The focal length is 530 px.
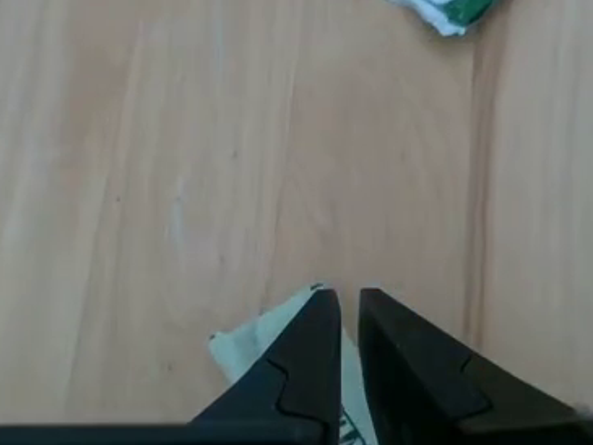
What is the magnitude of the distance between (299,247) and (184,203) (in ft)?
0.11

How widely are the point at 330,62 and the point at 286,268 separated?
5.8 cm

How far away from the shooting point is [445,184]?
0.444ft

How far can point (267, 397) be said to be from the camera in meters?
0.06

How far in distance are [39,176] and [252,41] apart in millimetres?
70

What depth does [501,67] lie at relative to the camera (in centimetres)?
14.1

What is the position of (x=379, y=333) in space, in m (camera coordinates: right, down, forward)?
(0.014, 0.018, 0.087)

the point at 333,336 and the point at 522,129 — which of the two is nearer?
the point at 333,336

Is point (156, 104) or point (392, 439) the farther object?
point (156, 104)

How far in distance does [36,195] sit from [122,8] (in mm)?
60

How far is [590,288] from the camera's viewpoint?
0.13 m

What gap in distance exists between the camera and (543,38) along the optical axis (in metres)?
0.14

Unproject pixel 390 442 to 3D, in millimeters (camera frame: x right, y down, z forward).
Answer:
(15, 35, 85)

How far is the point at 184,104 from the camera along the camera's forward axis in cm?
14.5

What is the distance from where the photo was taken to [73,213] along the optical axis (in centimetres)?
14.1

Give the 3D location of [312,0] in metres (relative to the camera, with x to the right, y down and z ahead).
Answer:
(0.005, -0.064, 0.149)

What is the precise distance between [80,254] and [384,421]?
0.299 feet

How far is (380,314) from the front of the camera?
0.301 feet

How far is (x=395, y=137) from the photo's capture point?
0.456 ft

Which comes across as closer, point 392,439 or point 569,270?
point 392,439

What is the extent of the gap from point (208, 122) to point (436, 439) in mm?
104
